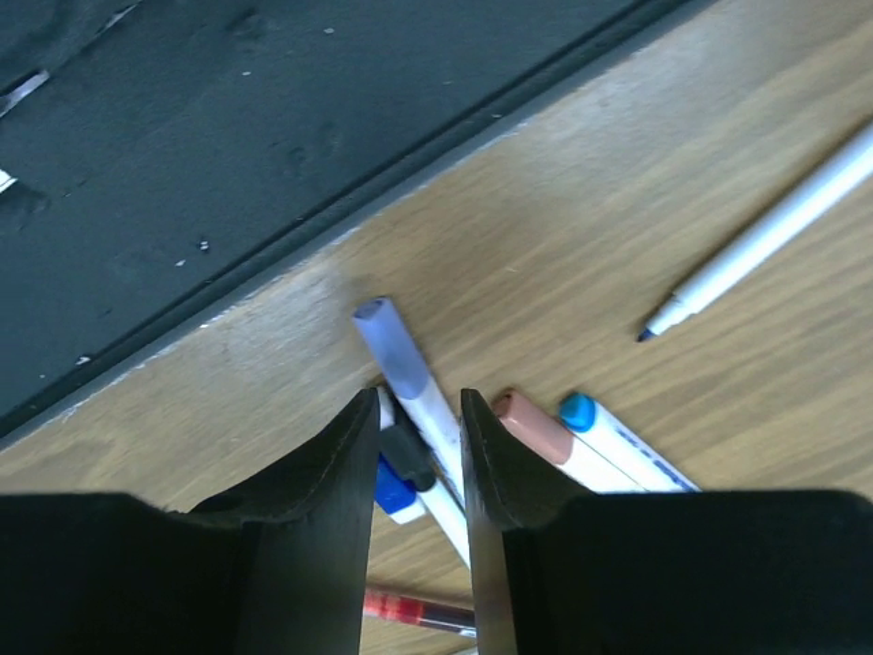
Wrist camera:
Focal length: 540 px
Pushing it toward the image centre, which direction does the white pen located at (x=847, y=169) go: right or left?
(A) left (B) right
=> (A) left
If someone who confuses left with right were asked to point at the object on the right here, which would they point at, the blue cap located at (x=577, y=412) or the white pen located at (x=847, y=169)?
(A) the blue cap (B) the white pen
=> (A) the blue cap
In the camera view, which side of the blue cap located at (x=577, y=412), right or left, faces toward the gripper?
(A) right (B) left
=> (B) left
